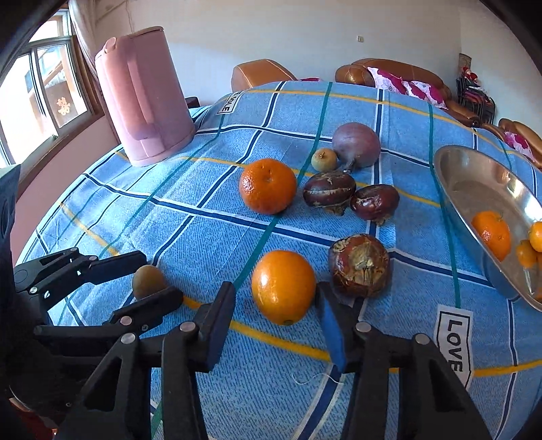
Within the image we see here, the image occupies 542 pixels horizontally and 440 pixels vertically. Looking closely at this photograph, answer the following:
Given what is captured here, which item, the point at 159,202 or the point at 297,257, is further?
the point at 159,202

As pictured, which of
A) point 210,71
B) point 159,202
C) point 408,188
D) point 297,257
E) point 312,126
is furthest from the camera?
point 210,71

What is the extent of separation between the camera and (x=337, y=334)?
0.073 m

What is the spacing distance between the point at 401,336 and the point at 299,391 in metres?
0.066

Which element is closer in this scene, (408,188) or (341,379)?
(341,379)

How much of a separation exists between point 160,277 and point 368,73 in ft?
8.432

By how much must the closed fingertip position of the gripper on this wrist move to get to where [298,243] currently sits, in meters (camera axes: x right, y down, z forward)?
(0.017, -0.029, 0.023)

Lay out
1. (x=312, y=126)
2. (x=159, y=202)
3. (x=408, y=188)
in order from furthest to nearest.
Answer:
(x=312, y=126) > (x=159, y=202) > (x=408, y=188)

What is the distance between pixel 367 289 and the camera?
109 millimetres

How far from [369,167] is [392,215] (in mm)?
89

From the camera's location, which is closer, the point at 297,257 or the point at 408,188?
the point at 297,257

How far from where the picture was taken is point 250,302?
0.126 m

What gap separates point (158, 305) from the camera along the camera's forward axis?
0.350ft

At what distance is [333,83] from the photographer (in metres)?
0.248

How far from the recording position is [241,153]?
0.831ft

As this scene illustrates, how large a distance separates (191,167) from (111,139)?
210.2cm

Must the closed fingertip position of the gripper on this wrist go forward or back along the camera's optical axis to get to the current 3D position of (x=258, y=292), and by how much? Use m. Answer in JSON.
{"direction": "back", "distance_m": 0.025}

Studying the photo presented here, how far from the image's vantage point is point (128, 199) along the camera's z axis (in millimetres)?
223

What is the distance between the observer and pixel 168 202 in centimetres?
20.3

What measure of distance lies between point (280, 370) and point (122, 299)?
0.449ft

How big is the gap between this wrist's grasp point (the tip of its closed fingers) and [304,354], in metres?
0.045

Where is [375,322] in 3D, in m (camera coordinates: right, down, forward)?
(0.060, 0.052, 0.103)

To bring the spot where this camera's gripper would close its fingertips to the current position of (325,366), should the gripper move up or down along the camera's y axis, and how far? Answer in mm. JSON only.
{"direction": "down", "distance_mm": 36}

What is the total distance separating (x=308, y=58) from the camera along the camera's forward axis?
1.713 meters

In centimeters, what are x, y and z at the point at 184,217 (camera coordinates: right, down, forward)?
(-8.5, -1.5, 18.6)

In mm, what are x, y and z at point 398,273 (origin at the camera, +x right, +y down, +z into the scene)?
(84, 27, 121)

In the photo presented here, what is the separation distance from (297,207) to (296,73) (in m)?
2.451
